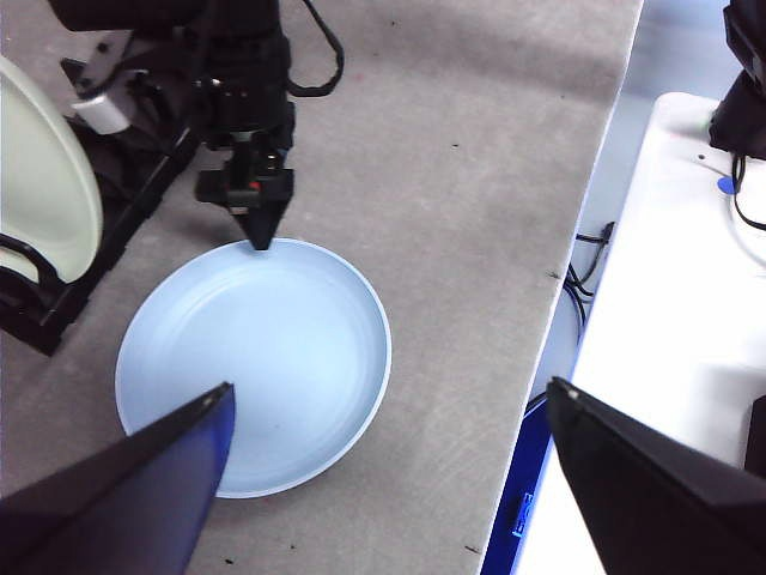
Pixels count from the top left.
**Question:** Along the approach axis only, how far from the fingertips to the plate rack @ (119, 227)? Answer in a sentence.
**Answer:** The axial distance from the jaws to the plate rack @ (119, 227) is 0.336 metres.

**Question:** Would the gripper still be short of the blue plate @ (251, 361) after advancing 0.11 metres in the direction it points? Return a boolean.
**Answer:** True

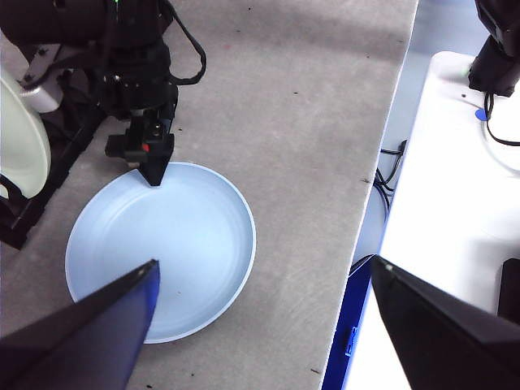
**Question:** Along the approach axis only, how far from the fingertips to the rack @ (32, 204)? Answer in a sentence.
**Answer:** The axial distance from the jaws to the rack @ (32, 204) is 0.279 metres.

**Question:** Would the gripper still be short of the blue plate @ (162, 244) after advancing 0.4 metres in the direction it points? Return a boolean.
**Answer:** False

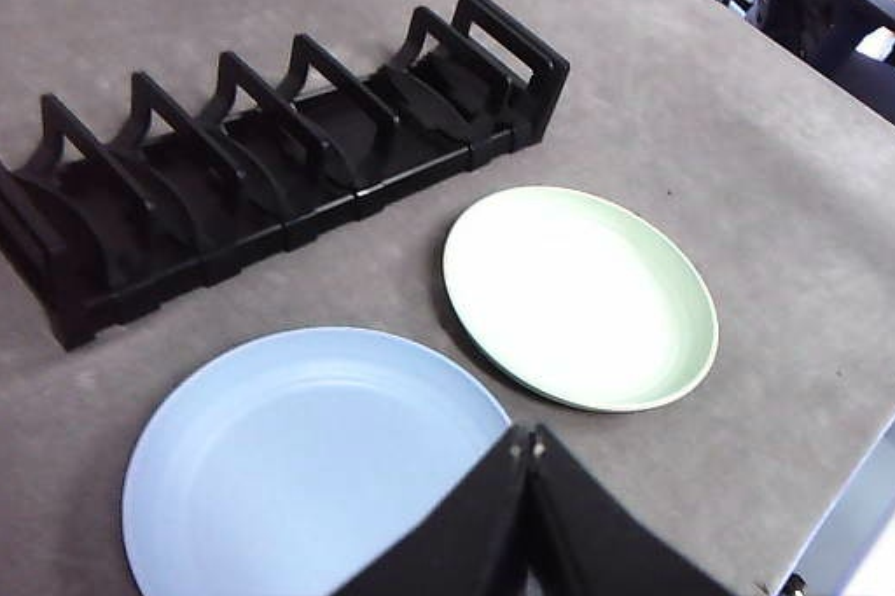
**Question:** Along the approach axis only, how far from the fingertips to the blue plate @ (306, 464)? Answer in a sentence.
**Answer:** The axial distance from the jaws to the blue plate @ (306, 464) is 0.246 metres.

